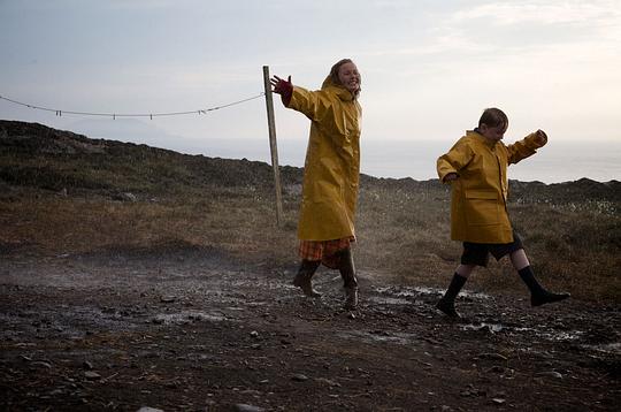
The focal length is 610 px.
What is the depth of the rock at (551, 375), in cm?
463.3
